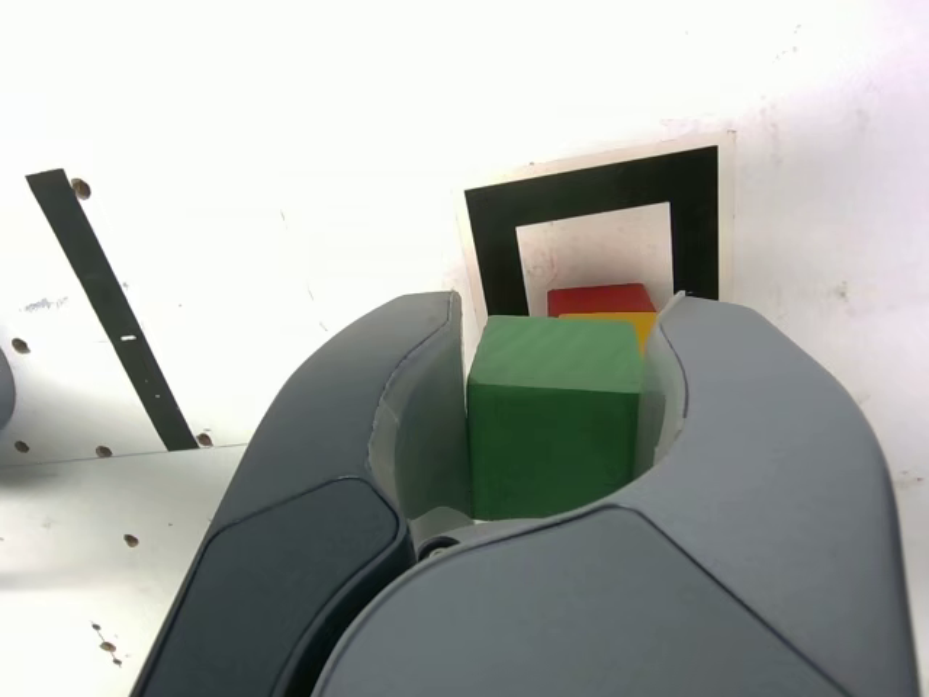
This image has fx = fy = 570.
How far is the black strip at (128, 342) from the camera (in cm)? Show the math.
Actual span ≈ 14.8 cm
Opposite edges: (43, 173), (182, 450)
Span in pixels = √((182 - 43)² + (450 - 173)²) = 310 px
Distance = focal length × actual span / span in pixels = 570 × 14.8 / 310 = 27.2 cm
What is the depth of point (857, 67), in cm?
19.5
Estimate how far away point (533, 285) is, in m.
0.244
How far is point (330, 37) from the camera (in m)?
0.210
